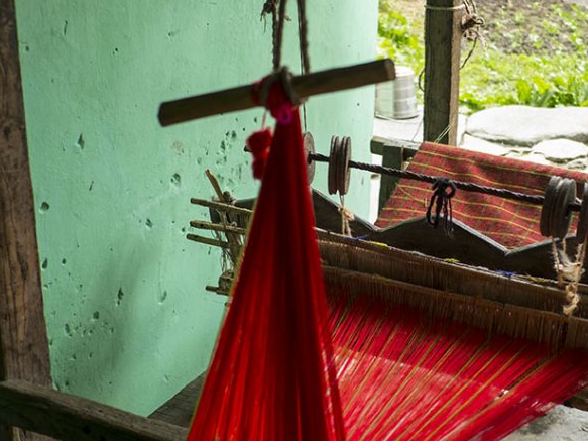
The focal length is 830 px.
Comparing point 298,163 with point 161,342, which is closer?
point 298,163

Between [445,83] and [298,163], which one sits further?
[445,83]

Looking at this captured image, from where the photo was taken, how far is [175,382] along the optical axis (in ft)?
8.28

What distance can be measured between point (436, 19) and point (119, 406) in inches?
64.4

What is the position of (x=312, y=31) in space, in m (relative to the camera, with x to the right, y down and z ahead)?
(0.06, -0.65, 2.84)

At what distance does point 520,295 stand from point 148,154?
1.07 metres

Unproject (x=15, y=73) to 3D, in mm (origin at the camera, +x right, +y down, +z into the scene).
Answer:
(-435, -232, 1348)

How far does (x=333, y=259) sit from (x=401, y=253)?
18cm

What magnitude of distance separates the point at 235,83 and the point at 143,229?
0.56 meters

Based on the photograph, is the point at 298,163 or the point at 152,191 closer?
the point at 298,163

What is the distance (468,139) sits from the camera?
18.2 ft

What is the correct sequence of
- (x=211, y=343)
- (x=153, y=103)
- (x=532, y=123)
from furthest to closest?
1. (x=532, y=123)
2. (x=211, y=343)
3. (x=153, y=103)

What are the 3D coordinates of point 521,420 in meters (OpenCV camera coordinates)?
(0.41, 0.36, 1.45)

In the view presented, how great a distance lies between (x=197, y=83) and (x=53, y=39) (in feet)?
1.86

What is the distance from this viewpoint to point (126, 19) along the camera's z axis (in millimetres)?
2026

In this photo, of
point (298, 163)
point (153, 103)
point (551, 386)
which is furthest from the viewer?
point (153, 103)

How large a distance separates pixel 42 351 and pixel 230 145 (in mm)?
1143

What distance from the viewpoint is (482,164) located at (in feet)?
7.66

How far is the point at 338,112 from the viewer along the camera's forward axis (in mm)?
3110

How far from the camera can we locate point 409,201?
2.38m

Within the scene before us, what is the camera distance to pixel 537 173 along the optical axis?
225 cm

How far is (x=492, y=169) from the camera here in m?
2.32

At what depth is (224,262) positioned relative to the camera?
1941mm
